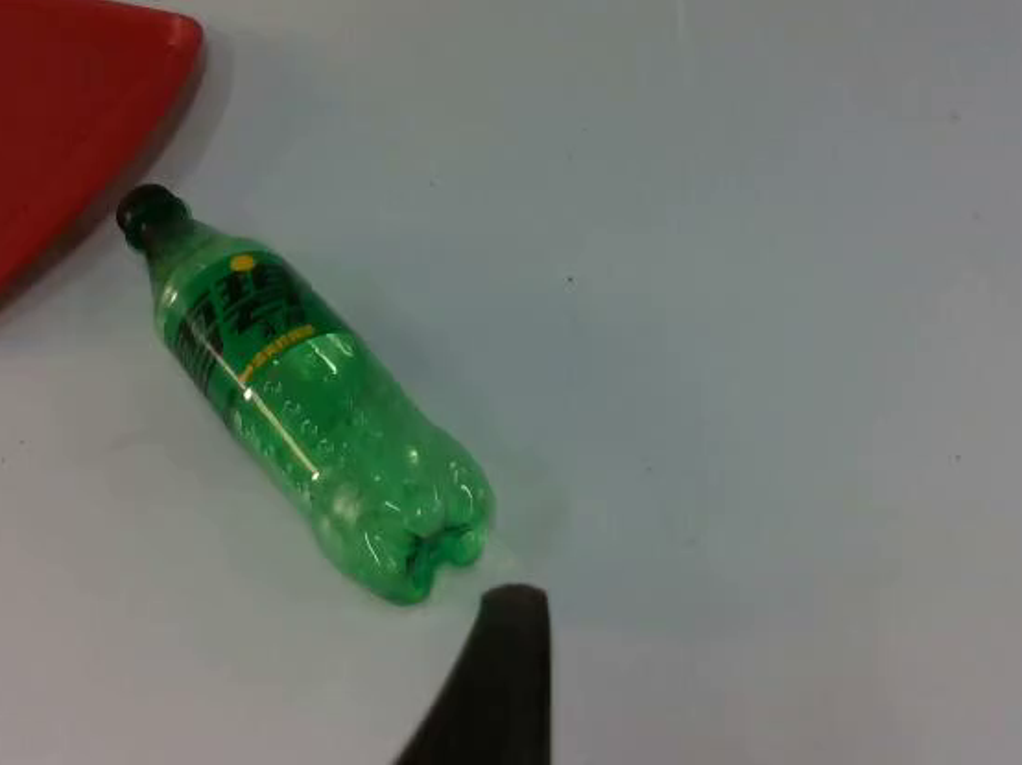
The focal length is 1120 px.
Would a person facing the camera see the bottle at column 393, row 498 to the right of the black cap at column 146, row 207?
no
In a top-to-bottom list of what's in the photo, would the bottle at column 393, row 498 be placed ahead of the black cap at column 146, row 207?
no
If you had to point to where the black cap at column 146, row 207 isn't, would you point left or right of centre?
right
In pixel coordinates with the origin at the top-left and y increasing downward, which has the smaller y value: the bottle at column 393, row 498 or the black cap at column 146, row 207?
the black cap
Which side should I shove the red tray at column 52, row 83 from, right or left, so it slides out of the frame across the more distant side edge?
left
